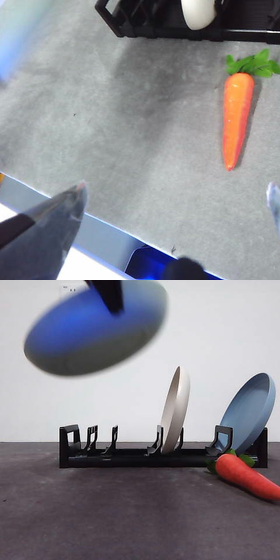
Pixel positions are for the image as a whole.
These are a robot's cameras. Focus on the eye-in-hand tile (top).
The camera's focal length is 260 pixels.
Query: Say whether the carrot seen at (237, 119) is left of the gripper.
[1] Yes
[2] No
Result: 2
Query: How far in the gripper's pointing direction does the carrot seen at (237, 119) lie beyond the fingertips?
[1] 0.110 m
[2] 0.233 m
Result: 2
